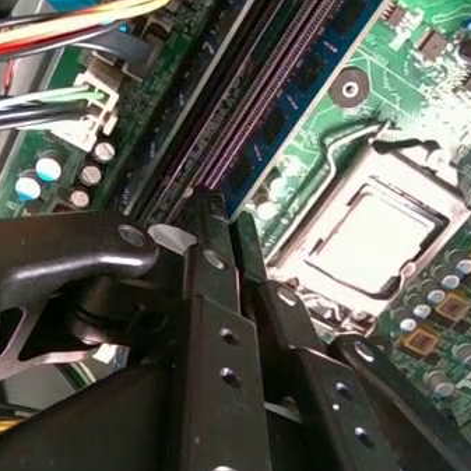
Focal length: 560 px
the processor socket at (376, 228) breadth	5.5 cm
